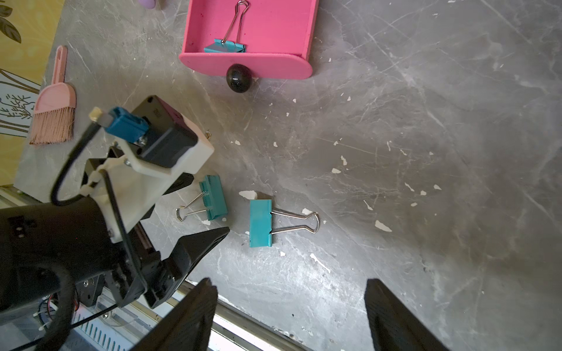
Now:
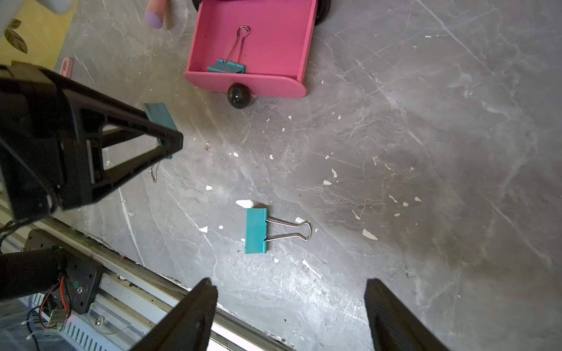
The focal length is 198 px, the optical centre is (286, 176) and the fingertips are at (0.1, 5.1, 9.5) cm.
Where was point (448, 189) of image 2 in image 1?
[472, 176]
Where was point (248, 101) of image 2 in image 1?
[250, 84]
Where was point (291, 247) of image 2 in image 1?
[297, 240]
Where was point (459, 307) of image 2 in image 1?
[483, 304]
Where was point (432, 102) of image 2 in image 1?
[455, 78]
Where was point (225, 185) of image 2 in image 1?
[227, 176]
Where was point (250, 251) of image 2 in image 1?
[255, 245]
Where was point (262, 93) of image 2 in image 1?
[263, 75]
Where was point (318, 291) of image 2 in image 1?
[327, 286]
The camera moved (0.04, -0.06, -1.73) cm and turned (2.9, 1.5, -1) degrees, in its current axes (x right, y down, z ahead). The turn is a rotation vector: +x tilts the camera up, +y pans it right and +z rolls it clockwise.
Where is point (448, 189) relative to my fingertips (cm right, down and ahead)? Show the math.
Same point in image 1: (472, 176)
Lens distortion: small
Without the rotation = (472, 176) rotated by (-2.9, -1.5, 1) degrees = (463, 189)
Disparity in x = 463 - 448 = 15 px
Pixels from centre = 463 - 286 = 177 px
Depth = (focal length * move right - pixels from centre * move ahead) / disparity = (198 * 0.04 - 177 * (-1.73)) / 15 = (7.92 - (-306.21)) / 15 = 314.13 / 15 = 20.9 cm
Right of the camera = (x - centre x) * depth / focal length = (448 - 286) * 20.9 / 198 = 17.1 cm
Down from the camera = (y - centre y) * depth / focal length = (189 - 176) * 20.9 / 198 = 1.4 cm
From the fingertips = (right, down, depth) - fingertips = (17.1, 1.4, 20.9) - (0.1, 5.1, 9.5) = (17.0, -3.7, 11.4) cm
Between the fingers? no
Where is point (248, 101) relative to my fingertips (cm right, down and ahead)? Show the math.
Same point in image 1: (250, 84)
Lens distortion: small
Without the rotation = (250, 84) rotated by (-2.9, -1.5, 1) degrees = (247, 95)
Disparity in y = 95 - 101 = -6 px, too small to triangulate
Depth: about 26.7 cm
Right of the camera: about -5.1 cm
Down from the camera: about -9.4 cm
From the fingertips = (right, down, depth) - fingertips = (-5.1, -9.4, 26.7) - (0.1, 5.1, 9.5) = (-5.2, -14.5, 17.2) cm
Between the fingers? no
